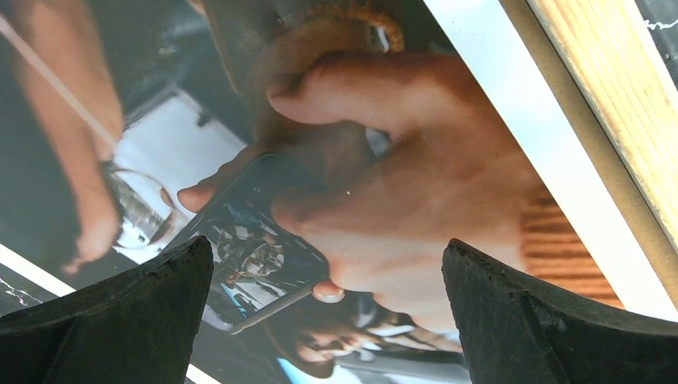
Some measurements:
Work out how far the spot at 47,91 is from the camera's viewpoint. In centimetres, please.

~15.4 cm

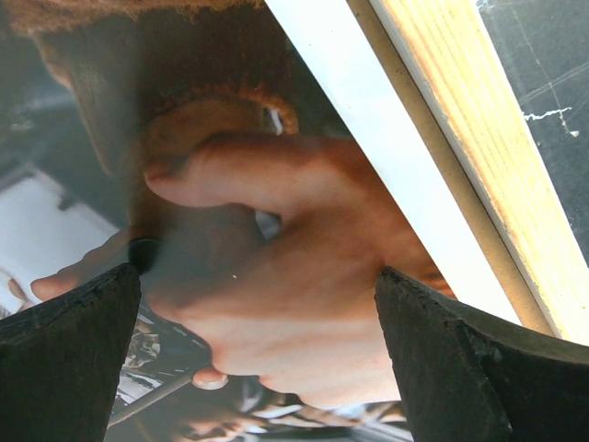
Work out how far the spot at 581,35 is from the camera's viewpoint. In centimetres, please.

~11.4 cm

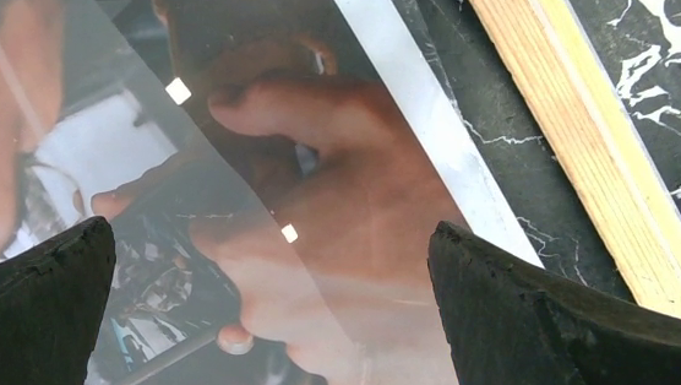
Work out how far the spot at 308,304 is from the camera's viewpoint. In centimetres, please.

~23.0 cm

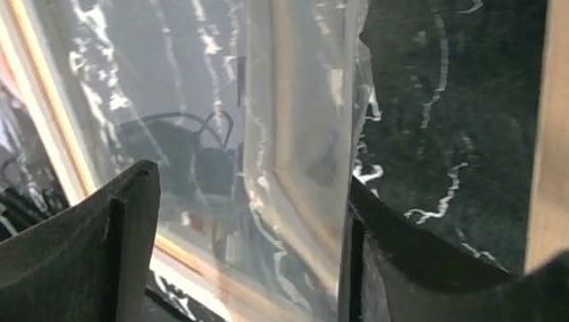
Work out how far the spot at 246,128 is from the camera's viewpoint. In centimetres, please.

~25.1 cm

